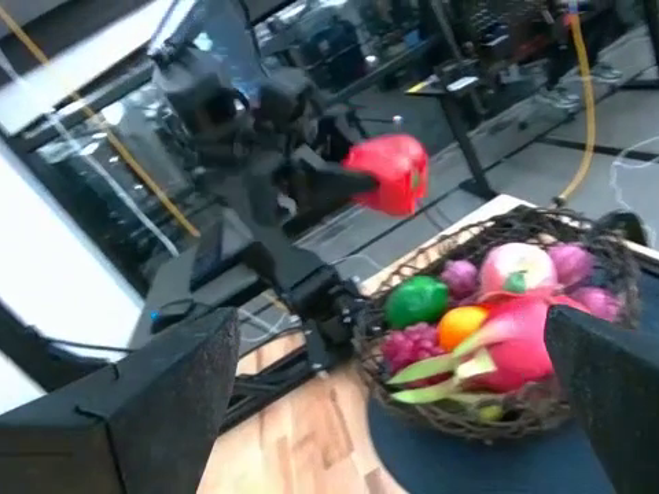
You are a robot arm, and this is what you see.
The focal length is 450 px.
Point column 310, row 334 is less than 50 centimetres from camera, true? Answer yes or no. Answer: No.
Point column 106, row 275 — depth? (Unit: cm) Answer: That's 350.8 centimetres.
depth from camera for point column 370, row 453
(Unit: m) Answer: It's about 0.518 metres away.
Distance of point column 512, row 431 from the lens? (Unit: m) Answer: It's roughly 0.385 metres from the lens.
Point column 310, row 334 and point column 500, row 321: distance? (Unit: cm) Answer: roughly 42.4 centimetres
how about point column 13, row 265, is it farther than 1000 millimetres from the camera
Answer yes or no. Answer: Yes.
